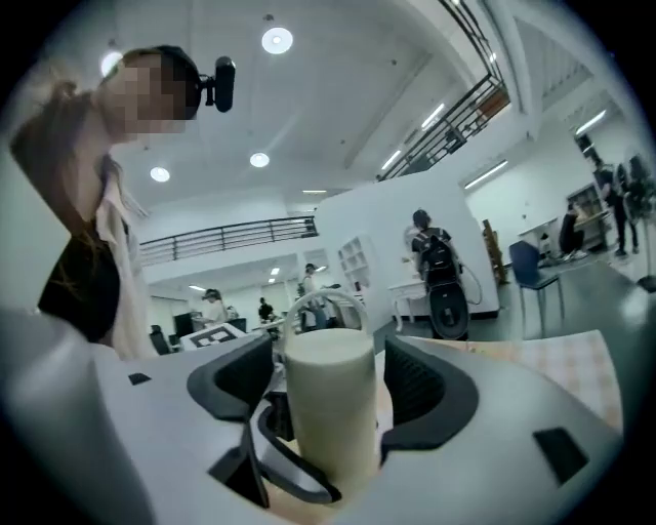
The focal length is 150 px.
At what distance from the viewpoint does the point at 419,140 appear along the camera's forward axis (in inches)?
114.93

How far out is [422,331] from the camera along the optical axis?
6.352 feet

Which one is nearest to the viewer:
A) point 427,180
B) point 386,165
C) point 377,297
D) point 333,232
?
point 427,180

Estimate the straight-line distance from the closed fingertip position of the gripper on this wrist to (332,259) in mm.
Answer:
4377

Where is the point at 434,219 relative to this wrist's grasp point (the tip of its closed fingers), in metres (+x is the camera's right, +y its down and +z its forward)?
(1.543, -0.624, 1.799)

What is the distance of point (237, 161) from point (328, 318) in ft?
18.688

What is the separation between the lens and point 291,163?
17.731 ft

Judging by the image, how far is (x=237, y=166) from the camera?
4486mm

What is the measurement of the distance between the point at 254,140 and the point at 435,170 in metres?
4.920

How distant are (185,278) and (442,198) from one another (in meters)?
6.032

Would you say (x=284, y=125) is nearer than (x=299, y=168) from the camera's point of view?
Yes

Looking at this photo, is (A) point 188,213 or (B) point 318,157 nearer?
(A) point 188,213

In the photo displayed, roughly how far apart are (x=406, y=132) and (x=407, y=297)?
6862 mm

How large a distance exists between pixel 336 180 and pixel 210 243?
18.474 ft

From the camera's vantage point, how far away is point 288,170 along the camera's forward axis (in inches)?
219.25

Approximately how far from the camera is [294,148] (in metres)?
4.717

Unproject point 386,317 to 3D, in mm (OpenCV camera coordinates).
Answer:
(1193, 1121, 2816)

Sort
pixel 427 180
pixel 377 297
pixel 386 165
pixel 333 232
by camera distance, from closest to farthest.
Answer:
pixel 427 180, pixel 377 297, pixel 333 232, pixel 386 165

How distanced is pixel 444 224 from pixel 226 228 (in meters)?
5.287

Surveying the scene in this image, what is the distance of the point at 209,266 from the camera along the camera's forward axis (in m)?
3.648

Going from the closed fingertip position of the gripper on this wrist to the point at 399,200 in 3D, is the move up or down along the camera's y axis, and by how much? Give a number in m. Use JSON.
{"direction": "up", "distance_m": 1.042}

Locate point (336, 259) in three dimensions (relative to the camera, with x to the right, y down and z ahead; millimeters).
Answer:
(300, -5, 4302)

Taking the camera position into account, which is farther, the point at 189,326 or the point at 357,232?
the point at 357,232

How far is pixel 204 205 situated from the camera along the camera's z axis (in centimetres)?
421.1

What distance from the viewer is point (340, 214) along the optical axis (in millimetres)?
3824

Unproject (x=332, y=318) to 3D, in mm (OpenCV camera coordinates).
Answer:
(172, 1503, 3847)

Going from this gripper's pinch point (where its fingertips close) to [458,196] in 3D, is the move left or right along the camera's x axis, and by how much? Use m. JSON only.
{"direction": "right", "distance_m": 1.733}
